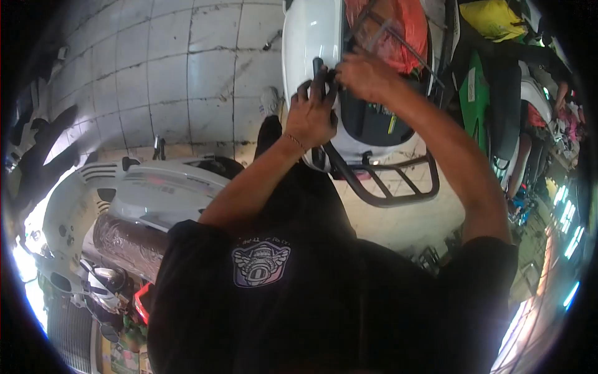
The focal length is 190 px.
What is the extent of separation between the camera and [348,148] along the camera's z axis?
0.521 meters

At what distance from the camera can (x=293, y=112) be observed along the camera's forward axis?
36.4cm

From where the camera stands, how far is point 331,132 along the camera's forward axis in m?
0.378

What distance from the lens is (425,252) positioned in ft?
10.305

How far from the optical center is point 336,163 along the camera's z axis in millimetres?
393

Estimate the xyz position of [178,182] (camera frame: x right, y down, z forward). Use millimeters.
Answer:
(-475, -12, 647)

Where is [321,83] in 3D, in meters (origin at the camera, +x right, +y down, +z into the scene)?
(0.044, -0.204, 0.348)

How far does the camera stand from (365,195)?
0.369 meters

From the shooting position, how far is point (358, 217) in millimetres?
1859

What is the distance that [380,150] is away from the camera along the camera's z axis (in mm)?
532

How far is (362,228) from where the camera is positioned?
2.025 metres

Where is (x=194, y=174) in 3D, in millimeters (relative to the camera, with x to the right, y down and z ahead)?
(-433, -45, 704)
